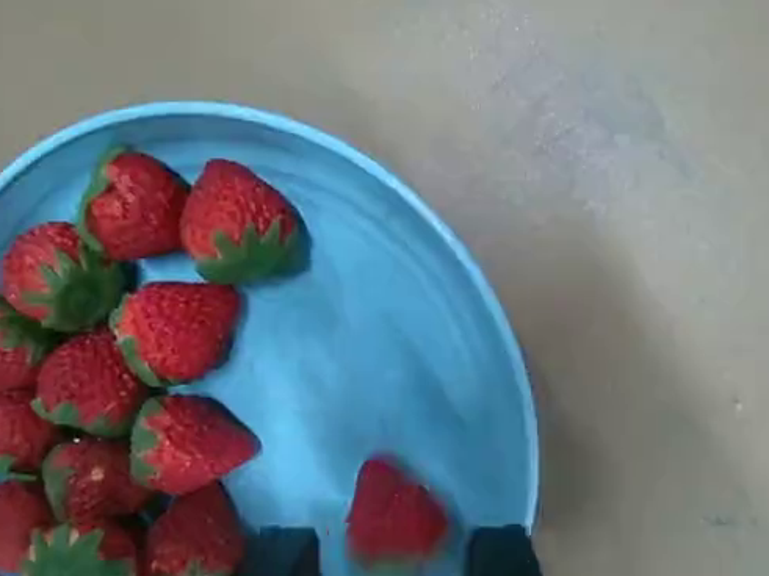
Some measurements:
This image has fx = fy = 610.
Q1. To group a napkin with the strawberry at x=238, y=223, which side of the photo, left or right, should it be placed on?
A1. Left.

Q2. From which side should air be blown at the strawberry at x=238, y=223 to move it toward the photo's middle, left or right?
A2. Left.

